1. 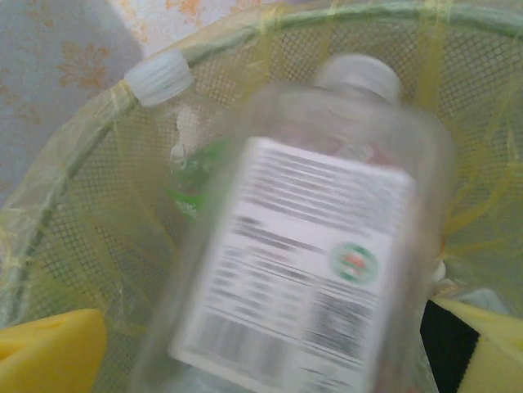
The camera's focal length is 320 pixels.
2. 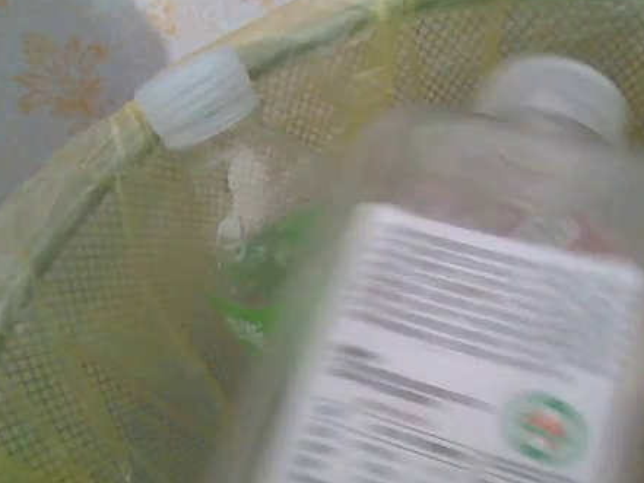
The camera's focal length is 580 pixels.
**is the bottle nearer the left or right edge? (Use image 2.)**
right

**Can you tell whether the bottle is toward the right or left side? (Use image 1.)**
right

